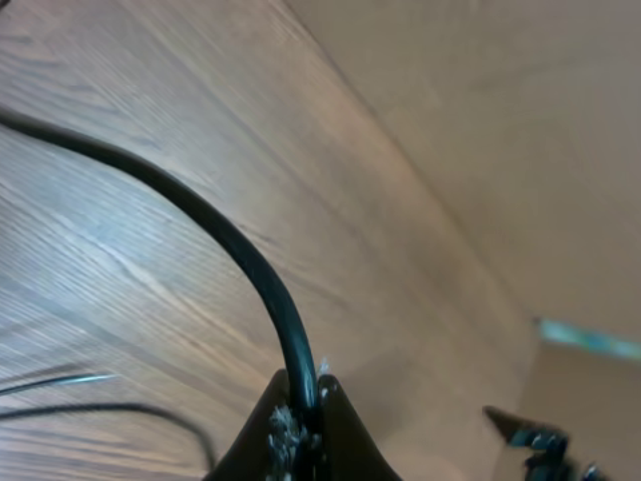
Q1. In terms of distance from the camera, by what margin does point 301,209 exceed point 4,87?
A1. 21.0 centimetres.

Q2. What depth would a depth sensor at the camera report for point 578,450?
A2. 89.2 centimetres.

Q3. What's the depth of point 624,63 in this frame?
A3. 42.1 centimetres.

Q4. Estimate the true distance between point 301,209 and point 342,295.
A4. 14.9 centimetres.

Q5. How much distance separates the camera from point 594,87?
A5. 45.7 centimetres.

